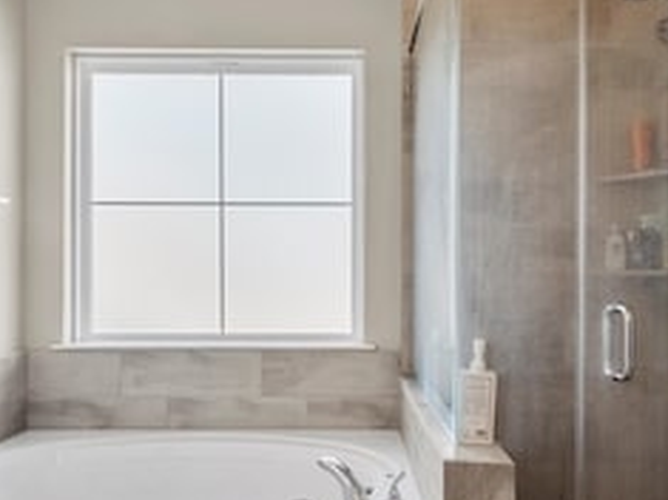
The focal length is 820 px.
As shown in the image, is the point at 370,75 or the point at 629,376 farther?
the point at 370,75

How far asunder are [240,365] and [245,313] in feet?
0.74

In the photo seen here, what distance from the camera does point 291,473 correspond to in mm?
2715

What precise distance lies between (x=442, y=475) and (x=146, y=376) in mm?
1573

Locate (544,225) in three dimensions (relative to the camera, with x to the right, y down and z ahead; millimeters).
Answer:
(491, -53, 1893)

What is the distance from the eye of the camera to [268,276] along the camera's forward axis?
3087mm

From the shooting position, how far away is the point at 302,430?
9.59 feet

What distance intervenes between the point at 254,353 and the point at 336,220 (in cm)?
59

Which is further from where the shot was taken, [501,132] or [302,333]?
[302,333]

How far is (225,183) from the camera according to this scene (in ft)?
10.2

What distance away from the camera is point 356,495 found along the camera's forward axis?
1904mm

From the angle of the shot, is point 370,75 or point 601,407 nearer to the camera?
point 601,407

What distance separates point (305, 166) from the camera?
122 inches

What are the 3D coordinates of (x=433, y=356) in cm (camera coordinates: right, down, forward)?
(28, 30, 228)

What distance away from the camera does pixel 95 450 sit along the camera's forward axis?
2.71m

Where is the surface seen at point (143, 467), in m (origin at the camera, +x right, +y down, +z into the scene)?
(-0.64, 0.74, 2.75)

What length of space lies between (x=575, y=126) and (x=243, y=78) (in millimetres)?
1521

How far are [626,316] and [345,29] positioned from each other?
5.20 ft

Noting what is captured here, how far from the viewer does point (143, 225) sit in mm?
3092

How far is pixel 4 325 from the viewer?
282 cm

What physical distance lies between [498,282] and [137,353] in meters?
1.56
